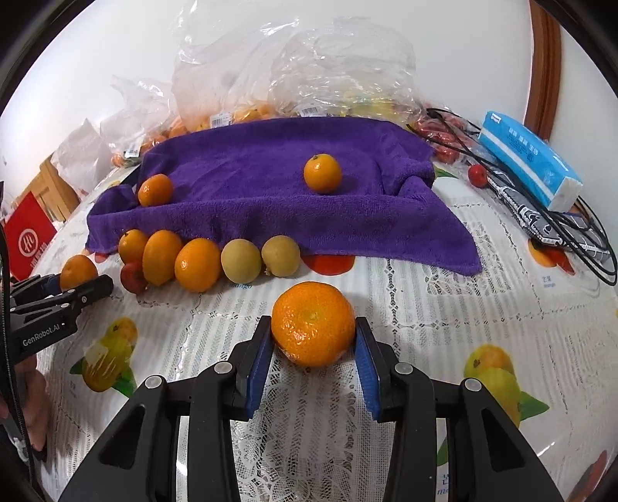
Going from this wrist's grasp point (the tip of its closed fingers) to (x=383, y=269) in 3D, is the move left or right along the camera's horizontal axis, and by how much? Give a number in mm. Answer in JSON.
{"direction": "right", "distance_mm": 45}

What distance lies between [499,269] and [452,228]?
0.192ft

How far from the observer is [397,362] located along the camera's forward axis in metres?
0.081

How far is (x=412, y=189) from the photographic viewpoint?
150 mm

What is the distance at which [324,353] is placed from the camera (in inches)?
3.87

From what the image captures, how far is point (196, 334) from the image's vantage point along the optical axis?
5.02 inches

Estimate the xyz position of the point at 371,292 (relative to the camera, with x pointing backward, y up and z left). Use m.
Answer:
(-0.142, -0.018, -0.035)

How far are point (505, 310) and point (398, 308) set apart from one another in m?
0.081

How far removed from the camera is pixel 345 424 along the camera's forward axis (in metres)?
0.092

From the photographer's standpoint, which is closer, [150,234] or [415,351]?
[415,351]

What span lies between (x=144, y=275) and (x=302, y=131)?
25.5cm

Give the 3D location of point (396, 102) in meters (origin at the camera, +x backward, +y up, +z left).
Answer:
(-0.229, 0.196, -0.100)

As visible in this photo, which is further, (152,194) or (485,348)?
(152,194)

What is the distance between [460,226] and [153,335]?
22.0cm

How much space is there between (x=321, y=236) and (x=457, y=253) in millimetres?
95

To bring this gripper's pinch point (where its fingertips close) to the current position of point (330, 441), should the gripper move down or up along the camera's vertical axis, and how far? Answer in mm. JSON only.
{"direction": "down", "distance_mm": 45}

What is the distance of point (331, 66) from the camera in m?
0.224

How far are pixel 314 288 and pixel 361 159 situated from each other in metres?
0.189

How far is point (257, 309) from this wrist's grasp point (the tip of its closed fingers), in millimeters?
37

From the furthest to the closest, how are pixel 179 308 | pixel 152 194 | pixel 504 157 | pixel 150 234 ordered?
pixel 504 157 → pixel 152 194 → pixel 150 234 → pixel 179 308

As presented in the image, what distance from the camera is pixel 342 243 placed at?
154mm

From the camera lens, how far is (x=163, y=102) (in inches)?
9.53

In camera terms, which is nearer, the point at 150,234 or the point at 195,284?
the point at 195,284

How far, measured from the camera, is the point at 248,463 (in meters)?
0.078

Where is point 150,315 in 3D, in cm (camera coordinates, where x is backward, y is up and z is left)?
(-13.6, -3.7, 11.5)

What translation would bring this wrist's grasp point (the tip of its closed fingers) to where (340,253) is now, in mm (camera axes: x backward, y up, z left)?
(-28, 43, -17)

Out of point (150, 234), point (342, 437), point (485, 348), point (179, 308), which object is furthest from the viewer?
point (150, 234)
